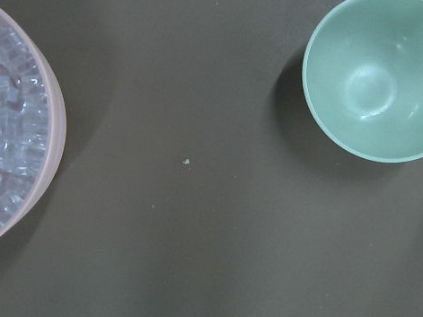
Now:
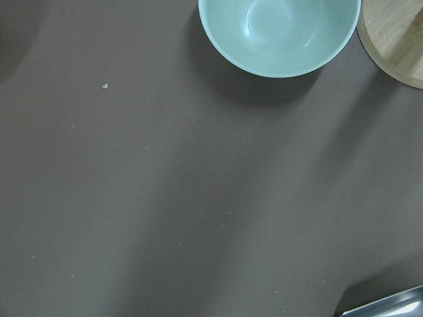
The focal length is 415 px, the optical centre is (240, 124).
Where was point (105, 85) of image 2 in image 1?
[186, 161]
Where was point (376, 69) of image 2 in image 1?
out of view
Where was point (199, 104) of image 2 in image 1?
[290, 179]
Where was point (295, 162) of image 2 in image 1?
[395, 238]
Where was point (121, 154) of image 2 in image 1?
[208, 235]
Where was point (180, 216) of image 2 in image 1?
[275, 301]
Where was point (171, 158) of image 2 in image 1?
[262, 238]
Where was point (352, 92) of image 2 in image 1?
out of view
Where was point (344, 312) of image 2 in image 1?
out of view
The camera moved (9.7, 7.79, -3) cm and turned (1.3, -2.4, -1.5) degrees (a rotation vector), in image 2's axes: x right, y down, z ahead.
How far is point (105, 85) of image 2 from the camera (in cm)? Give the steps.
Match in image 1: (186, 161)
Lens distortion: small
With the camera's turn undone = (186, 161) rotated by (-1.3, 2.4, 1.5) degrees = (202, 169)
Parallax in x = 202 - 105 = 97 px
Pixels from centre = 202 - 240 = -38 px
Depth = (focal length * move right - pixels from centre * move ahead) / parallax = (415 * 9.7 - (-38) * (-3)) / 97 = (4025.5 - 114) / 97 = 3911.5 / 97 = 40.3 cm
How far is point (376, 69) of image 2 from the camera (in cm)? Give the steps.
Match in image 1: out of view, so can't triangulate
Estimated depth ~ 39.3 cm
